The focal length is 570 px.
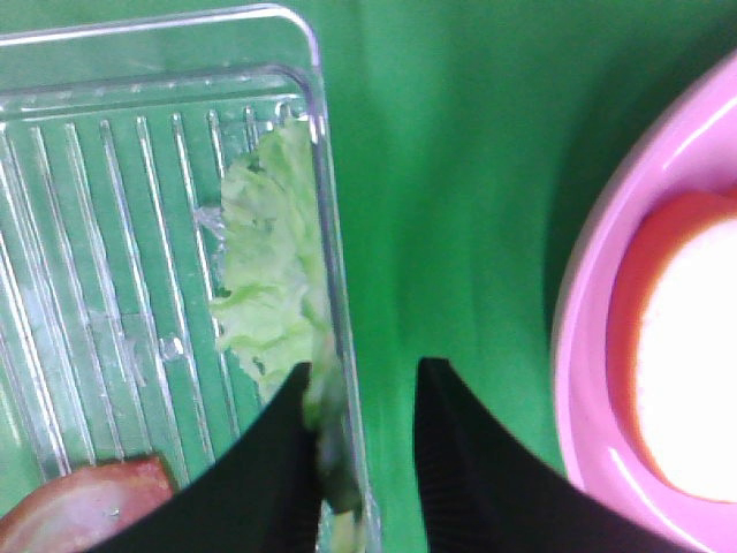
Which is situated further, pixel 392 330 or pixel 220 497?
pixel 392 330

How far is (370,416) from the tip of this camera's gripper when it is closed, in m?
0.08

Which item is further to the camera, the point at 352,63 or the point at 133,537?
the point at 352,63

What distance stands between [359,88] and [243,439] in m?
0.11

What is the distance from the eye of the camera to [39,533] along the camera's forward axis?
202mm

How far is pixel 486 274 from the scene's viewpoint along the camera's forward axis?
182mm

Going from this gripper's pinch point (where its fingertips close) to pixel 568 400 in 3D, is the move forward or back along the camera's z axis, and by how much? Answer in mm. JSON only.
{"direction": "forward", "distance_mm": 35}

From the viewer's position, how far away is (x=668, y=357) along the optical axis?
0.16 metres

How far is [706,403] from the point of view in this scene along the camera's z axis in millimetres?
163

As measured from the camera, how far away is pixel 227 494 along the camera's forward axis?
0.234 ft

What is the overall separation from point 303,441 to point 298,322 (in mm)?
92

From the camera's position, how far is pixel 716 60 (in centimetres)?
16.0

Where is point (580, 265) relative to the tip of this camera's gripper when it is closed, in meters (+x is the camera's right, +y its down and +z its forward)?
(0.055, -0.028, 0.024)

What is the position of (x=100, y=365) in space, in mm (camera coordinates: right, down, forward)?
(-92, 40, 198)

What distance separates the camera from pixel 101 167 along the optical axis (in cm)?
17.8

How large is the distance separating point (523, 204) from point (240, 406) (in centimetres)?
11.8

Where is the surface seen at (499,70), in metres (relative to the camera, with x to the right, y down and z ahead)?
(0.038, -0.052, 0.164)

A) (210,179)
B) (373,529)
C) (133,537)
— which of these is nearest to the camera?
(133,537)

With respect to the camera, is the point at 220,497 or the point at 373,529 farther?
the point at 373,529

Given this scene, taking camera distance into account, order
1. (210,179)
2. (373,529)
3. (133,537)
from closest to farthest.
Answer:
(133,537) < (210,179) < (373,529)

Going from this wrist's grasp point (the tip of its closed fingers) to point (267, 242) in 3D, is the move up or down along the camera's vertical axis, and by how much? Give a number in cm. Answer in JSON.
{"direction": "up", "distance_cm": 3.5}

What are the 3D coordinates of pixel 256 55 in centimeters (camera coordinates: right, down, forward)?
(-3.2, -5.7, 16.5)

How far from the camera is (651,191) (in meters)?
0.16

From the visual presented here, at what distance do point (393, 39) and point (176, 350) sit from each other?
12.3 cm

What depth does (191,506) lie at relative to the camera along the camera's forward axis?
6.9 cm

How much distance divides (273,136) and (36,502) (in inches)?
6.03

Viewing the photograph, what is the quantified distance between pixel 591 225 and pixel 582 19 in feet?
0.20
